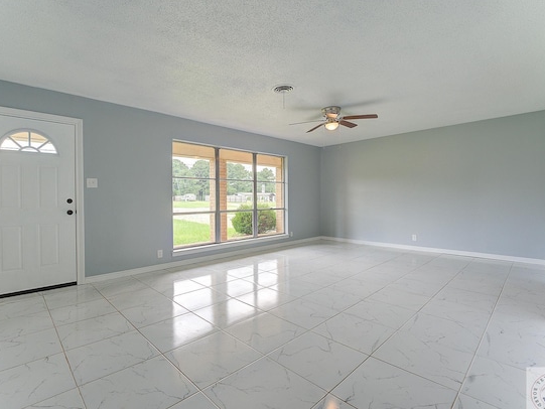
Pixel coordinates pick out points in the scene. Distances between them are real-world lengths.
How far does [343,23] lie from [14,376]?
3.49 metres

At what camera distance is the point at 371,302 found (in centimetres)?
303

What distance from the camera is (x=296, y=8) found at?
6.68 feet

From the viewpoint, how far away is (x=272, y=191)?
261 inches

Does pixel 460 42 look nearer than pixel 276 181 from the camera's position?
Yes

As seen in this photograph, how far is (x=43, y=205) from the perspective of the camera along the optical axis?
3341 mm

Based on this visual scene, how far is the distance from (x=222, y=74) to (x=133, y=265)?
304cm

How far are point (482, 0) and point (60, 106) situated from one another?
4.53 m

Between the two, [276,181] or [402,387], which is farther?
[276,181]

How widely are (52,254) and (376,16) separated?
14.4 feet

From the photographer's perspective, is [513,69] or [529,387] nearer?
[529,387]

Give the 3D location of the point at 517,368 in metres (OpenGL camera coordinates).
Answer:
(1.65, -1.11, -1.91)

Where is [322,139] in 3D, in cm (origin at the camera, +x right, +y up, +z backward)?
(120, 157, -663)

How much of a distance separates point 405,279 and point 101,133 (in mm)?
4771

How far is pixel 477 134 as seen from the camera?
5.22 metres

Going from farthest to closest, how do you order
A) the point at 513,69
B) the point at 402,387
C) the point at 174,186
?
the point at 174,186
the point at 513,69
the point at 402,387

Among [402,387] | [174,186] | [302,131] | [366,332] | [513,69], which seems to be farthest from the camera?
[302,131]

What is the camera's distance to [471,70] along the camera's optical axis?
123 inches

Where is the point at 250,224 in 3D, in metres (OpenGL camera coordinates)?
(-0.51, -0.44, -6.07)

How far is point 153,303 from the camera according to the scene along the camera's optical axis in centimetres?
296

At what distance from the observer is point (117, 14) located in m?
2.06

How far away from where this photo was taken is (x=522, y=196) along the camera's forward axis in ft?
15.9

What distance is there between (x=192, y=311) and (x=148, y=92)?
2.82 meters
